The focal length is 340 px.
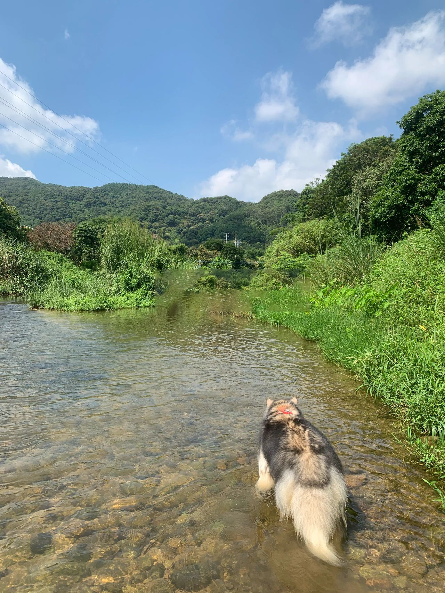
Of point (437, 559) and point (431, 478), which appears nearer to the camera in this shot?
point (437, 559)

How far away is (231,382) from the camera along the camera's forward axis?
5.71 meters

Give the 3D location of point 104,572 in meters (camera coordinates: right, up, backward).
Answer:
(-0.70, -1.63, -2.00)

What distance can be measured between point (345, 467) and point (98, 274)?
17.6 m

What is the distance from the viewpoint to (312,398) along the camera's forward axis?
16.4 feet

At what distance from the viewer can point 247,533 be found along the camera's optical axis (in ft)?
7.66

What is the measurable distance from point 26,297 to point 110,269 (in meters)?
4.23

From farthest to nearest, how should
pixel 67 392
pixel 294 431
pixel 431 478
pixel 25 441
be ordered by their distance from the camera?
1. pixel 67 392
2. pixel 25 441
3. pixel 431 478
4. pixel 294 431

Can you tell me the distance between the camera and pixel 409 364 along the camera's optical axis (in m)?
4.18

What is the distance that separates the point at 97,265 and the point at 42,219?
43234 mm

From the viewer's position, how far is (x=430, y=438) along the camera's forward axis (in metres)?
3.61

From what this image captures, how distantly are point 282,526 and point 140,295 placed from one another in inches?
592

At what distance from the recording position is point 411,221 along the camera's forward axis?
1997cm

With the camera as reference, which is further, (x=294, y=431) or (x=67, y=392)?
(x=67, y=392)

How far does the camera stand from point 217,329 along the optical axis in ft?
35.2

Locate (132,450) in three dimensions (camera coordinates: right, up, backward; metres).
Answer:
(-0.91, -1.56, -3.44)

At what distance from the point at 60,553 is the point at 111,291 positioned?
608 inches

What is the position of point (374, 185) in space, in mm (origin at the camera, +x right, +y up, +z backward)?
(13075, 9526, -29109)

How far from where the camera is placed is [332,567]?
2.04 m

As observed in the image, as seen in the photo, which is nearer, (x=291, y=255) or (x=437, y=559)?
(x=437, y=559)

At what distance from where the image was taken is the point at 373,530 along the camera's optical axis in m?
2.38

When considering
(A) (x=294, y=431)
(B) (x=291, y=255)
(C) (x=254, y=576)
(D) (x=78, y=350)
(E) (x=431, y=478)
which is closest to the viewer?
(C) (x=254, y=576)

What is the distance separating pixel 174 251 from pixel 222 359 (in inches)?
1624
